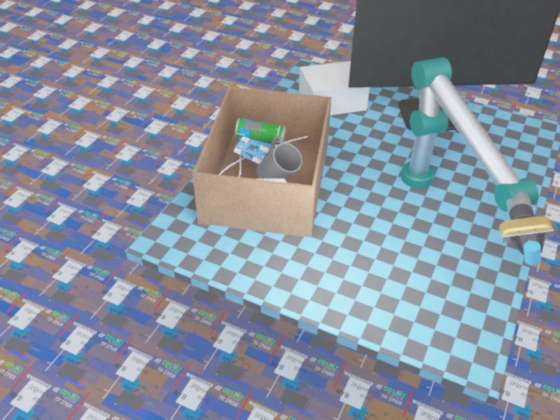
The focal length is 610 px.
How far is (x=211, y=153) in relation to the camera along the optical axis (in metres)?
1.633

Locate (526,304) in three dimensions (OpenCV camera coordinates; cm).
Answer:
(93.9, 35.9, 233.5)

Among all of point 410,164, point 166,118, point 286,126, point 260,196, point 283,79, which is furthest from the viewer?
point 166,118

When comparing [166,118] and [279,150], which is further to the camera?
[166,118]

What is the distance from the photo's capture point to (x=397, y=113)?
6.521ft

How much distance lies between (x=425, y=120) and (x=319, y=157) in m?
0.292

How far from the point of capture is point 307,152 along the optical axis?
5.986ft

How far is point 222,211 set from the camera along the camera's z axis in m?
1.559

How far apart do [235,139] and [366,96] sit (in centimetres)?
44.8

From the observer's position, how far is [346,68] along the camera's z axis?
1998 millimetres

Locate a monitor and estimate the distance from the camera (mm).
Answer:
(453, 34), 1781 mm

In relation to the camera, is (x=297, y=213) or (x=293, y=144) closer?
(x=297, y=213)

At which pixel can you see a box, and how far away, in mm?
[333,87], 1913 mm

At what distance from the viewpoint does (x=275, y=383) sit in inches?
81.74

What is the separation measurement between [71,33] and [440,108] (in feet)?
9.774

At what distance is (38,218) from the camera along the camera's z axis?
264.4 cm

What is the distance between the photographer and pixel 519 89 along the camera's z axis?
3.439m

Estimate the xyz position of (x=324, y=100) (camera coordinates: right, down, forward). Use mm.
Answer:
(127, -313, 1747)

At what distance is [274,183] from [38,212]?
1.594 metres
